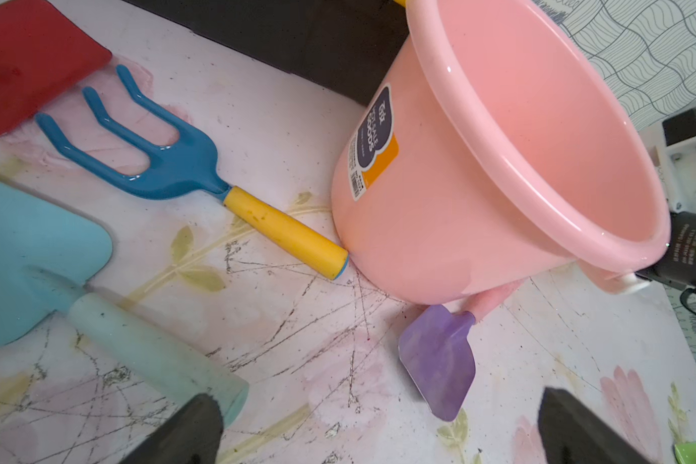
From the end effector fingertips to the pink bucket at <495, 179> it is 9.7 cm.
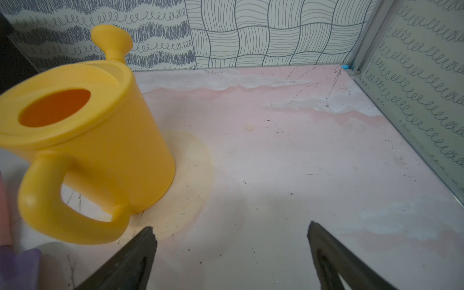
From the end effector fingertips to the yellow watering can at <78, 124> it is 11.0 cm.
